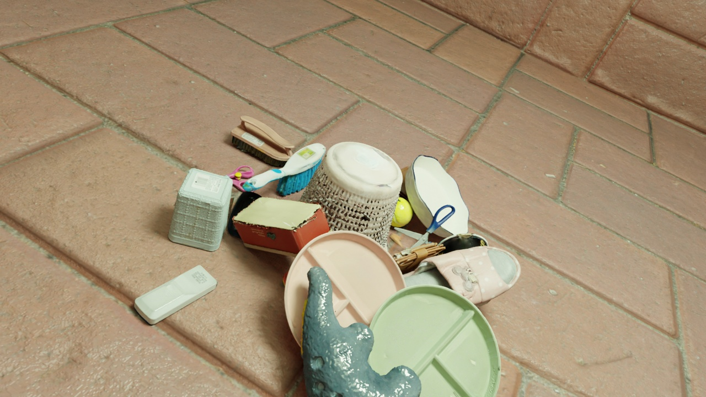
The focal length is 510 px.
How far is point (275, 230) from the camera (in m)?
0.854
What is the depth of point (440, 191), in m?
1.129
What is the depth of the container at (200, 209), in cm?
89.4
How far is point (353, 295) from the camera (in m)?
0.812
